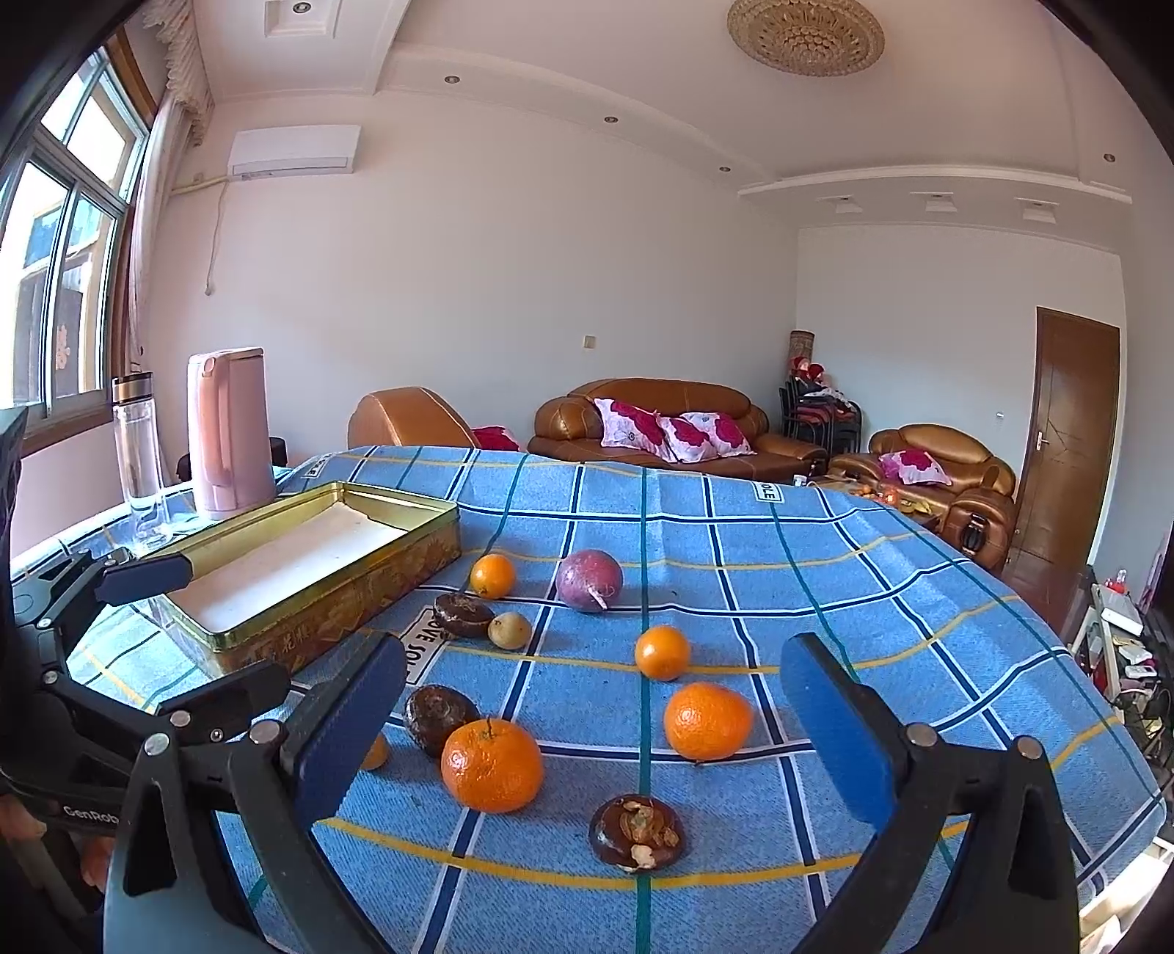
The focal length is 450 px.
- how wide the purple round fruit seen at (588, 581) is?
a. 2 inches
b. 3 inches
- a.
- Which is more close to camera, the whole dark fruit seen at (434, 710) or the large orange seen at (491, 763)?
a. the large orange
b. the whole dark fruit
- a.
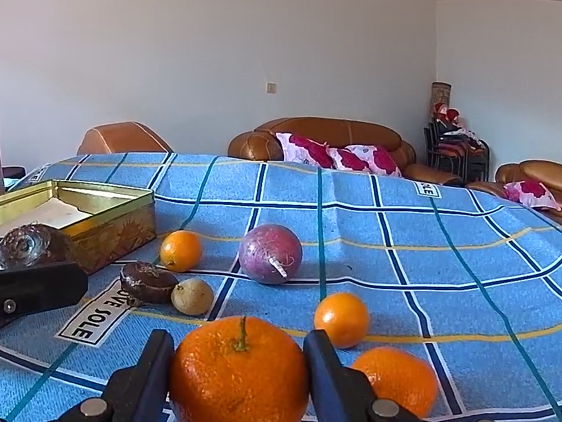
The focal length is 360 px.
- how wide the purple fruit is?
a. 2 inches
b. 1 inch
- a.
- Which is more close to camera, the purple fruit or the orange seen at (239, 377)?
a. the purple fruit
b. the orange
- b.
